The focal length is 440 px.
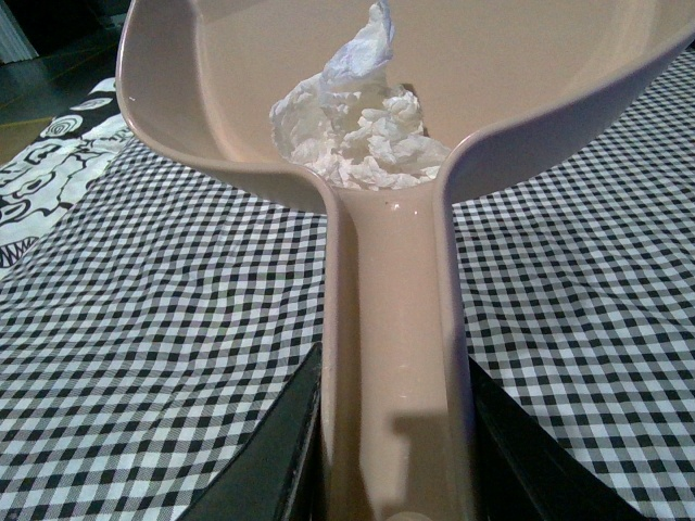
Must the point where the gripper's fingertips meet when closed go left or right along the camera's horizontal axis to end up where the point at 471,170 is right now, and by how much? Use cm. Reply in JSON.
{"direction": "right", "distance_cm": 2.1}

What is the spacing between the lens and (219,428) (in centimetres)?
36.8

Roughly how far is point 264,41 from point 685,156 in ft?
2.307

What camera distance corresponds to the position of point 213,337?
44.2 centimetres

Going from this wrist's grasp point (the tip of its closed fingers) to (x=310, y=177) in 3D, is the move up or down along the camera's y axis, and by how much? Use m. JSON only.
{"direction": "up", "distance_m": 0.042}

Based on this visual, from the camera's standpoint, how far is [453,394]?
81mm

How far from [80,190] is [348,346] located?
3.065ft

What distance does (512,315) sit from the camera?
468mm

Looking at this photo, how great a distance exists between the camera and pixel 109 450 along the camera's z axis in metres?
0.355

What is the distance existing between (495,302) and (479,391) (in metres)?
0.425

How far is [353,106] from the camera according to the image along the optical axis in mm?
157

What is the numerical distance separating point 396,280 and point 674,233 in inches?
22.85

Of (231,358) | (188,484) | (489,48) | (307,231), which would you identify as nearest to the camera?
(489,48)

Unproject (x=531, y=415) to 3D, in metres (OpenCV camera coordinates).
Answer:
(0.164, 0.132, 0.381)

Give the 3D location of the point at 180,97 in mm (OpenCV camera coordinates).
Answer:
(-79, -81, 205)

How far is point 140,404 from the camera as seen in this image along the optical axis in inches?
15.19

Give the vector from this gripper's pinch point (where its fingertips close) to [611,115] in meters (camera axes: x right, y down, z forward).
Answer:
(0.057, -0.059, 0.004)

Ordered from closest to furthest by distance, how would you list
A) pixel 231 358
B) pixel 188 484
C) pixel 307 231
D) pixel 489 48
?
pixel 489 48, pixel 188 484, pixel 231 358, pixel 307 231

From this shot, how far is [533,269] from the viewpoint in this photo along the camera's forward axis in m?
0.516

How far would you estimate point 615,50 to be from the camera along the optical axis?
15.9cm

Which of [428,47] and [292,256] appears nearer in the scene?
[428,47]

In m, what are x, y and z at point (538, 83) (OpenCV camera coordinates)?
(0.075, -0.072, 0.168)

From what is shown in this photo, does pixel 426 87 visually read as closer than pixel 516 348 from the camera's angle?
Yes

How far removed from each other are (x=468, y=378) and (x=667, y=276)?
51.7 centimetres

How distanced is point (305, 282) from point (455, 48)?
1.079 feet

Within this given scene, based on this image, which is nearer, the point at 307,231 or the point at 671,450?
the point at 671,450

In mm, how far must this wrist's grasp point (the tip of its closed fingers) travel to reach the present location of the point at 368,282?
18
